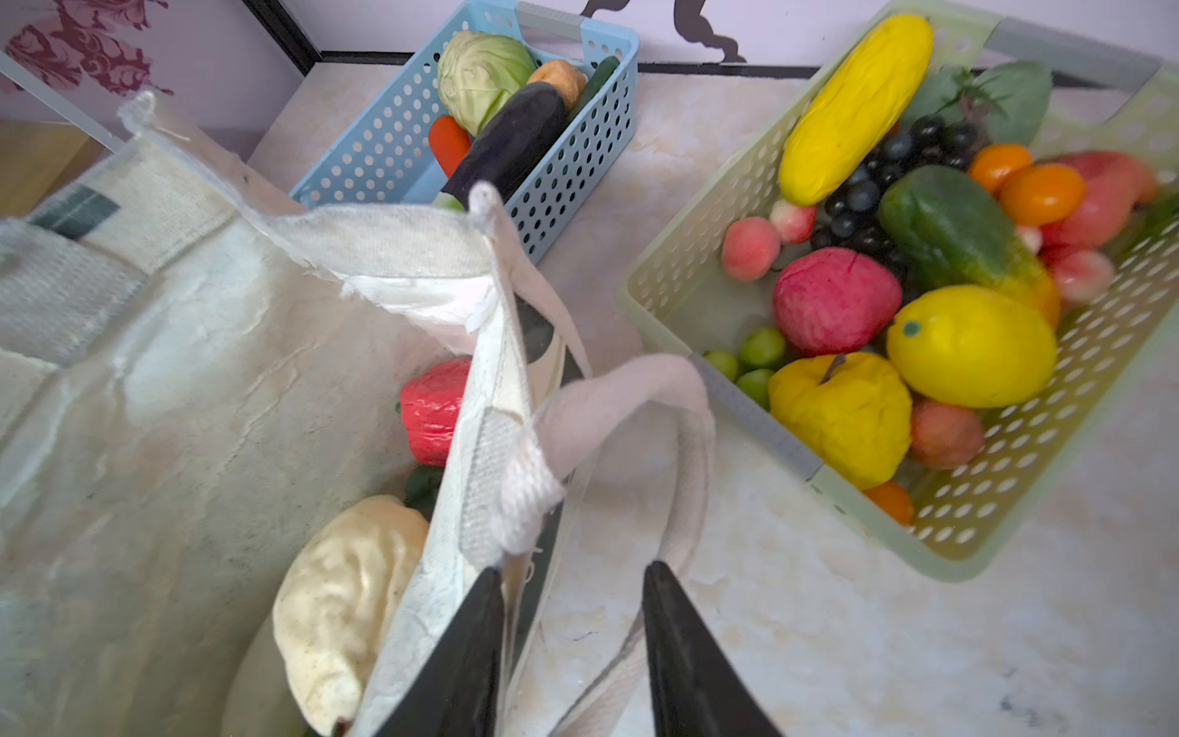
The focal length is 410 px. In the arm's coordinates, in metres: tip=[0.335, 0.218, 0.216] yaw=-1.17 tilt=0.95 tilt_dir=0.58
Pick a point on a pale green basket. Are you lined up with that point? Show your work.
Pale green basket: pixel (689, 311)
Spot straight below the gripper: (644, 571)
Error right in the image ≈ 0.051 m
Error up in the image ≈ 0.172 m
Image right, in the arm's axes = (cos(yaw), sin(yaw)) = (cos(-1.17), sin(-1.17)) = (0.390, -0.921)
Image up, in the arm's axes = (-sin(yaw), cos(yaw)) = (0.921, 0.390)
Move = error right × image right + error up × image up = 0.051 × (0.390, -0.921) + 0.172 × (0.921, 0.390) = (0.178, 0.020) m
Target = tip + move = (0.335, 0.218) + (0.178, 0.020) = (0.513, 0.238) m
Distance to move = √(0.178² + 0.020²) = 0.179 m
Lined up (within 0.02 m)? 0.179 ≥ 0.02, so no
